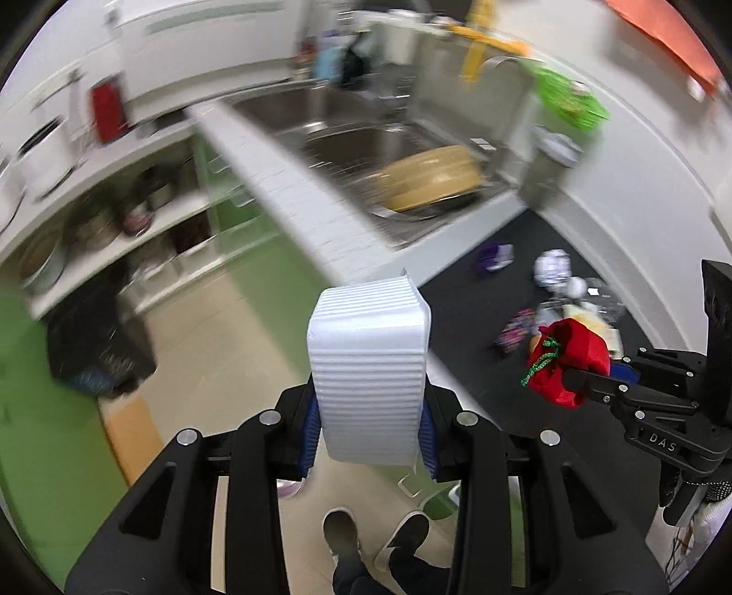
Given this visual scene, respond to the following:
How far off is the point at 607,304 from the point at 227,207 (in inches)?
32.96

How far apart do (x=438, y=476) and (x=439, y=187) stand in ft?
1.322

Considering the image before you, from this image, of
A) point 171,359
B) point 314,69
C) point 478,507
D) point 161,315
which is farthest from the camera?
point 161,315

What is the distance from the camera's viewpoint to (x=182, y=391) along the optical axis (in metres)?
0.920

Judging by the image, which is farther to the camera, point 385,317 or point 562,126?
point 562,126

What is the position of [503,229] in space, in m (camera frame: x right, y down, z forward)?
(0.241, -0.118, 0.439)

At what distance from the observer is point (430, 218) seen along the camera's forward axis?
0.414 m

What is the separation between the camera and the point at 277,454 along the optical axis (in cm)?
6.6

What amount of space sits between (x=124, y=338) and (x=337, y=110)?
1.065 m

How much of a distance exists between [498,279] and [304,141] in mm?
457

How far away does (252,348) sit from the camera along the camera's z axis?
108.4 cm

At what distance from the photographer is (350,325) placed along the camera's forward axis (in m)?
0.084

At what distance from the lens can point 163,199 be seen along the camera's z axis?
85.0 cm

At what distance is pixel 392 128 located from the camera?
0.607 m

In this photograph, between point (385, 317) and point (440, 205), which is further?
point (440, 205)

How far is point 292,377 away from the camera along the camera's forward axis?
1.047m

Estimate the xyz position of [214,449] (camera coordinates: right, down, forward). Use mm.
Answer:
(-45, 46, 67)

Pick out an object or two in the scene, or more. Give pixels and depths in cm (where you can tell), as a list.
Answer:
- white foam tray (368, 366): 8.6 cm
- black trash bag (92, 352)
- round basket (430, 181): 39.4 cm
- sink (357, 142): 60.0 cm
